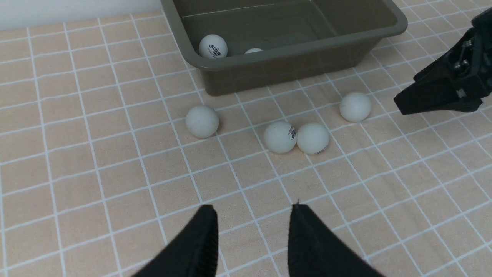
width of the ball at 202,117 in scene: 39 mm
